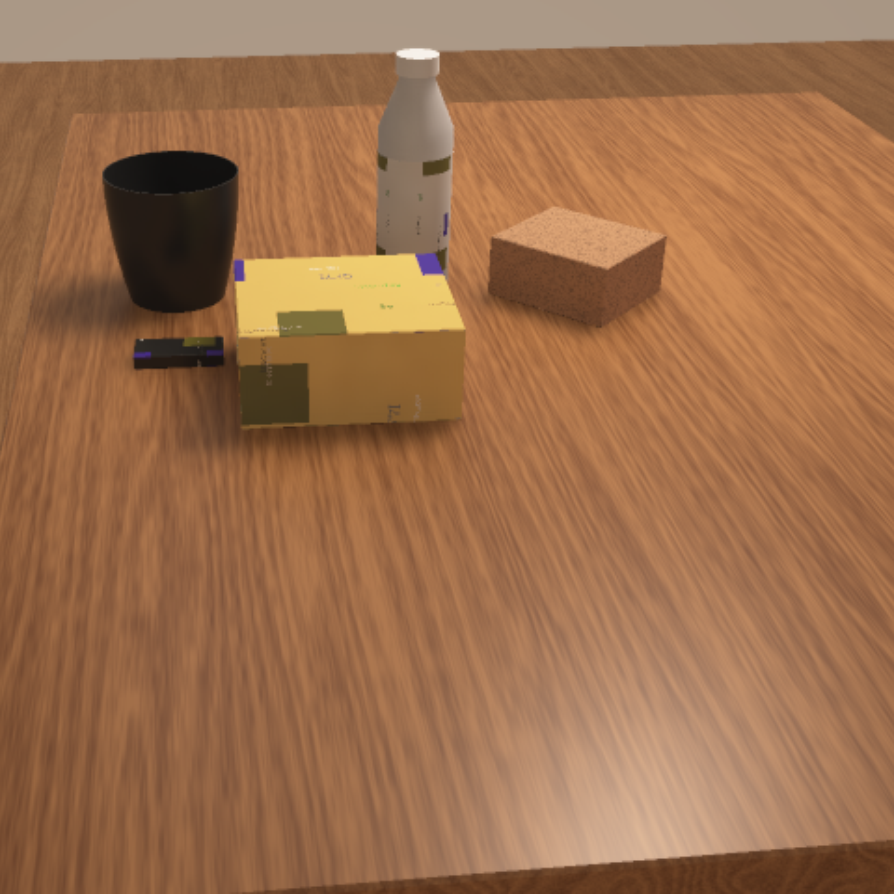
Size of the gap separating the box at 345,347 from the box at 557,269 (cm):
9 centimeters
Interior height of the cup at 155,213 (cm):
9 centimeters
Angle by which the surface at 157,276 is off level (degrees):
79°
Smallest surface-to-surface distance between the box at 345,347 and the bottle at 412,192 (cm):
7 centimeters
